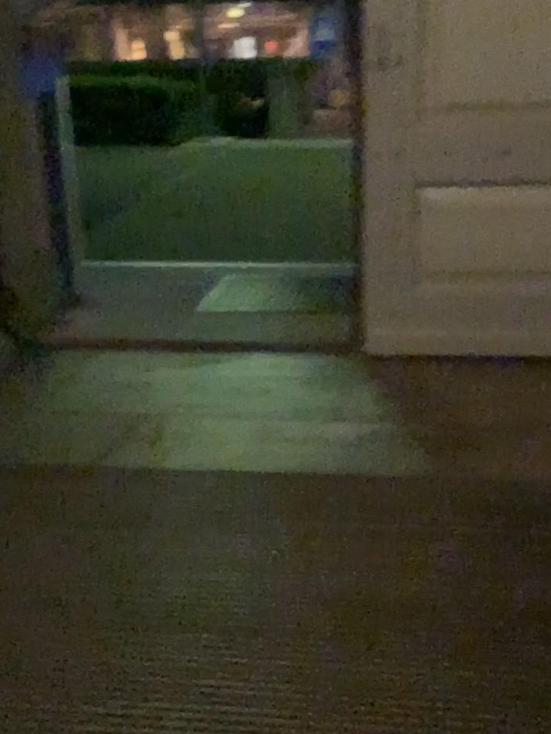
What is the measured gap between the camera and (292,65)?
4800 millimetres

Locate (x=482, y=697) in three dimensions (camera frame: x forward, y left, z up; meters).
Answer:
(2.55, -0.42, -0.67)

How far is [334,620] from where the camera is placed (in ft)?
9.42

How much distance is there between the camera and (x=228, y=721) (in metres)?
2.49

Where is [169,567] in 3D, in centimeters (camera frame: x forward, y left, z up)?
(314, 27, -50)

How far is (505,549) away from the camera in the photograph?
3195mm

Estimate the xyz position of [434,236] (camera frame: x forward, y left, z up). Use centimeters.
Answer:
(469, -59, 48)

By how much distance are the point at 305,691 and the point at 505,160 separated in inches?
101

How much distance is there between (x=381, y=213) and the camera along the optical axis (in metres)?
4.69

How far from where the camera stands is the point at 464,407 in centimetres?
422

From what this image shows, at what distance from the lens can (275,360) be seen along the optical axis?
4.71 metres

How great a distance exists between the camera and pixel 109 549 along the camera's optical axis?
128 inches

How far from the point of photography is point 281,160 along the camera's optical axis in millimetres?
4854
